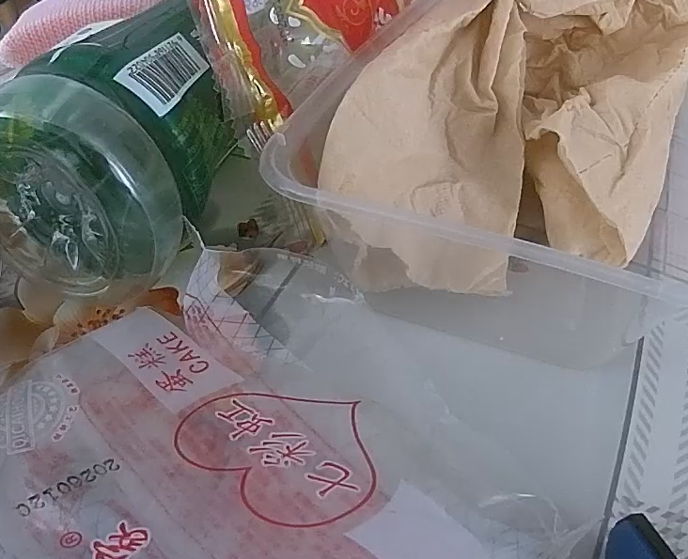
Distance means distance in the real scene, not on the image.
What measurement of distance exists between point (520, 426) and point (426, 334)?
0.113 ft

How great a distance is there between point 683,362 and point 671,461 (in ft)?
0.110

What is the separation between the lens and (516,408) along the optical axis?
0.429 feet

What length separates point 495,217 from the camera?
0.140 metres

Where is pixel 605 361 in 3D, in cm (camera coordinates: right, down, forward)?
(6.8, 2.0, 13.7)

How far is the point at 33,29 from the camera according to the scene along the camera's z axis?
278 mm

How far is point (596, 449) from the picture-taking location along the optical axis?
12.2 cm

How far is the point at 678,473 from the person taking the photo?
11.6cm

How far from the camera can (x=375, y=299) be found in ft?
0.512

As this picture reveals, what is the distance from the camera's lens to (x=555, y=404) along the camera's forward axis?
5.18 inches

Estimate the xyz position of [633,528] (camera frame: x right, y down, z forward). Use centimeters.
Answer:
(5.6, 4.6, 9.3)

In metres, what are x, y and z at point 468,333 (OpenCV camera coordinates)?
(0.032, 0.013, 0.146)

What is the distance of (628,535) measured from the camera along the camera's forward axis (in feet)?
0.305

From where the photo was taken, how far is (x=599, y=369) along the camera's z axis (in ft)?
0.453
